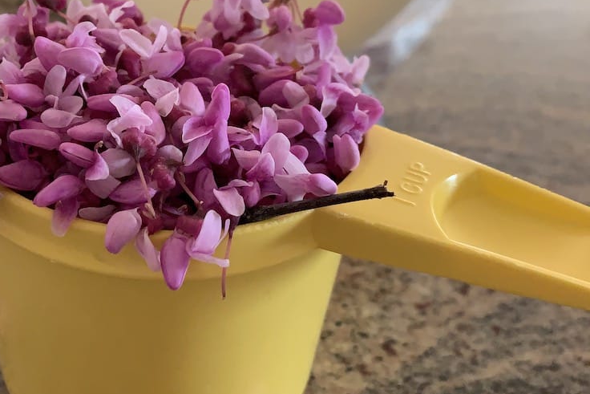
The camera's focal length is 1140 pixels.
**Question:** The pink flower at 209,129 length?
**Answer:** Measured end to end, the pink flower at 209,129 is approximately 1.8cm.

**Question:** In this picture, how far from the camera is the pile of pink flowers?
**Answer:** The depth of the pile of pink flowers is 22.7cm.

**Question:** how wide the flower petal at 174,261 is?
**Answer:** To grasp the flower petal at 174,261, the gripper must open about 0.6cm.

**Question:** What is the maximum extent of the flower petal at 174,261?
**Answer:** Along its longest axis, the flower petal at 174,261 measures 1.1cm.

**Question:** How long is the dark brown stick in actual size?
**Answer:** Tip to tip, the dark brown stick measures about 3.2cm.

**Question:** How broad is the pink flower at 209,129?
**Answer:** The real-world width of the pink flower at 209,129 is close to 0.9cm.

